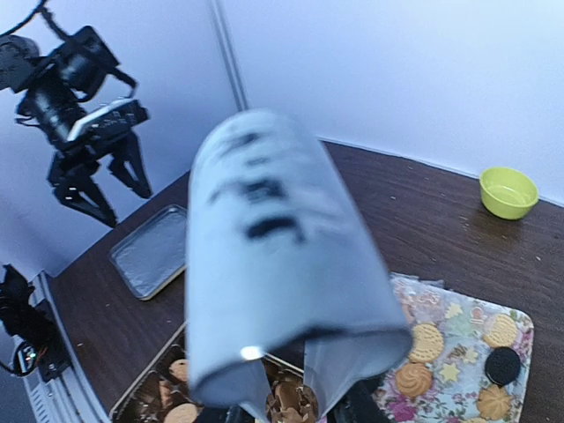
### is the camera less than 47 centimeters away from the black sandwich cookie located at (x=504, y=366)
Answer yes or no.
Yes

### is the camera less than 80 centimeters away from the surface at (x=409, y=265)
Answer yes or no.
Yes

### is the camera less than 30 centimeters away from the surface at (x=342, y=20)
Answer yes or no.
No

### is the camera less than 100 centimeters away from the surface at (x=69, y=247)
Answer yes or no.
Yes

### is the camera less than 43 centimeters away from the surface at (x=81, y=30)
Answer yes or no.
Yes

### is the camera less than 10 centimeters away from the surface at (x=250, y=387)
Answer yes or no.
Yes

